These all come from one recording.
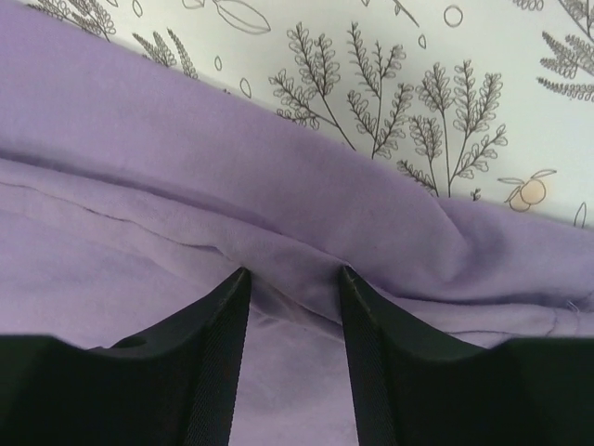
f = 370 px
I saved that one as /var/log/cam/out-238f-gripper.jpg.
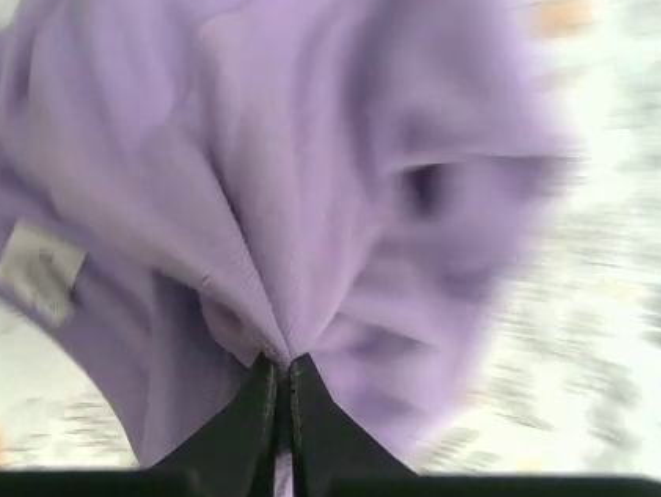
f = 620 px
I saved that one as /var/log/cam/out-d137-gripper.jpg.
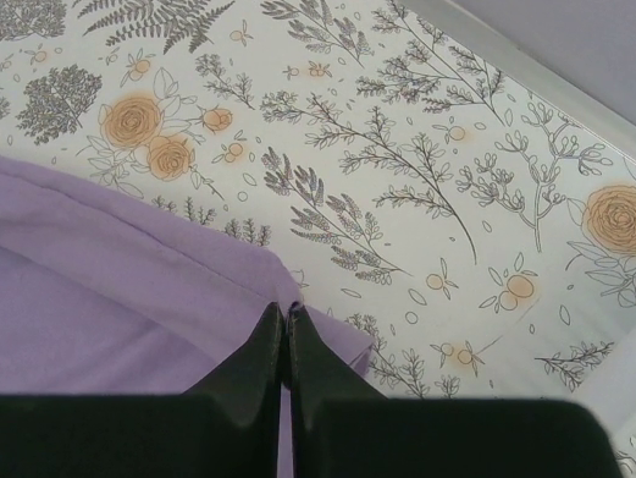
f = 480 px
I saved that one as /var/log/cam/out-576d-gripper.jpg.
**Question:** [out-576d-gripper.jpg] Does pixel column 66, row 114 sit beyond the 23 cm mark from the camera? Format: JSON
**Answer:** {"value": true}

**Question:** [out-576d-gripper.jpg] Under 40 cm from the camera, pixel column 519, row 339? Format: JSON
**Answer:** {"value": true}

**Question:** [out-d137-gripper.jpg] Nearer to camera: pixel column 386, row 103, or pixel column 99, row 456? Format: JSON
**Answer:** {"value": "pixel column 386, row 103"}

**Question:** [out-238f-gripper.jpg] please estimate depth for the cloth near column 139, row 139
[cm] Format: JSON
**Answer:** {"value_cm": 14.2}

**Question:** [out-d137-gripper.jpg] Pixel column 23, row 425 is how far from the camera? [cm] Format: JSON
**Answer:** {"value_cm": 27.2}

